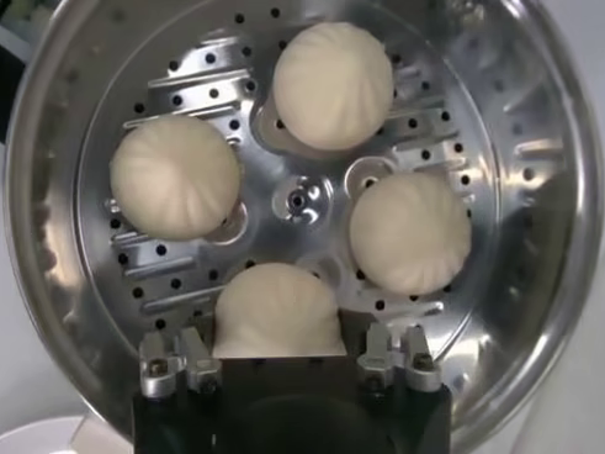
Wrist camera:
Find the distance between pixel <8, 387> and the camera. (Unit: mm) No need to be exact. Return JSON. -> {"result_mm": 365}
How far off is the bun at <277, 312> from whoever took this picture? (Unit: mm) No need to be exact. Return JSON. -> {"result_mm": 229}
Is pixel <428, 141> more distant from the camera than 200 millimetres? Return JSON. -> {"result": true}
